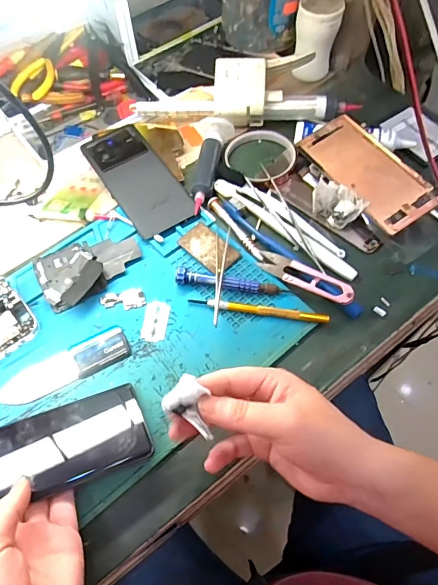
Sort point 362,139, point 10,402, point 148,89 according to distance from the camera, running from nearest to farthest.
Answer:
point 10,402 → point 362,139 → point 148,89

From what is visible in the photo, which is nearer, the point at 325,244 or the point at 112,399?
the point at 112,399

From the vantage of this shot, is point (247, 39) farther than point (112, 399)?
Yes

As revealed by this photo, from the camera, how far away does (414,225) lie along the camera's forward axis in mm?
426

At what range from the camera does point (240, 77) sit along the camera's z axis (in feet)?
1.64

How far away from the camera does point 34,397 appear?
0.36m

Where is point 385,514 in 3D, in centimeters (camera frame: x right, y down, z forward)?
(12.0, 16.0, 28.4)

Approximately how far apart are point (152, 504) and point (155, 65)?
0.57m

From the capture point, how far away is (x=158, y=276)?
16.64 inches

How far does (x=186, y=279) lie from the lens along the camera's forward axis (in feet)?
1.34

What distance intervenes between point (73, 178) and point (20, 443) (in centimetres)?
31.8

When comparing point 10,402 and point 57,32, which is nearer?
point 10,402

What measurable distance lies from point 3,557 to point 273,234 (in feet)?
1.19

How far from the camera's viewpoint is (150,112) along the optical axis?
52.6 cm

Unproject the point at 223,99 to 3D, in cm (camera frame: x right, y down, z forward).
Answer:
(0.5, -22.6, 49.9)

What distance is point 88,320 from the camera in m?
0.40

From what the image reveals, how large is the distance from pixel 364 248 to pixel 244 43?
349mm

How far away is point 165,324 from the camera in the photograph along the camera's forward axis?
396 millimetres

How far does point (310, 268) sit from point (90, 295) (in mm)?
222

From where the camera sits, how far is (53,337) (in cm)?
39.0

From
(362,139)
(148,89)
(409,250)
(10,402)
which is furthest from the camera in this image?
(148,89)

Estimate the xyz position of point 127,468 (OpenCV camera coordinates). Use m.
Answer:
(-0.077, 0.149, 0.330)

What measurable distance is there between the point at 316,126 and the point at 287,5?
16.0 centimetres
